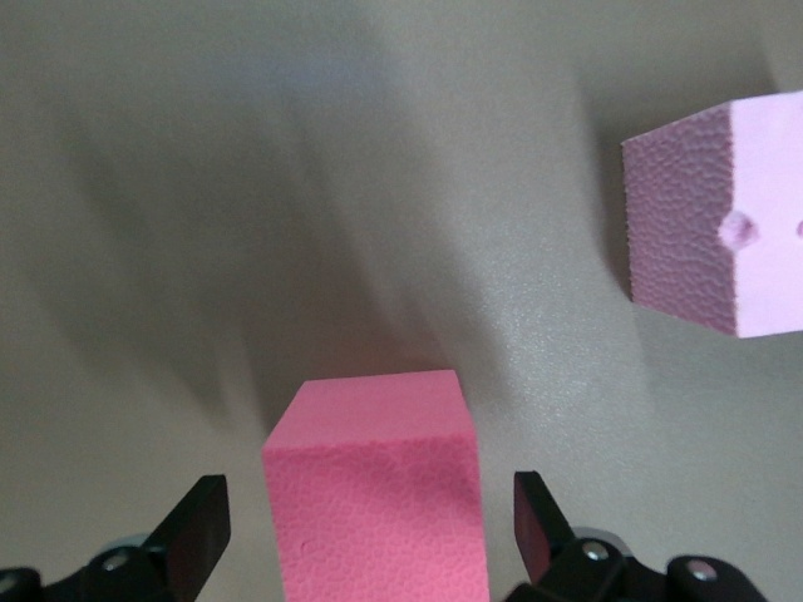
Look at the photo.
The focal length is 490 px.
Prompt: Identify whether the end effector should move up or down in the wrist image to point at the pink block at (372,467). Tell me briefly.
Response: Camera frame says up.

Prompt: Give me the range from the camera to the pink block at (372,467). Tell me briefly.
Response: Around 13.0 cm.

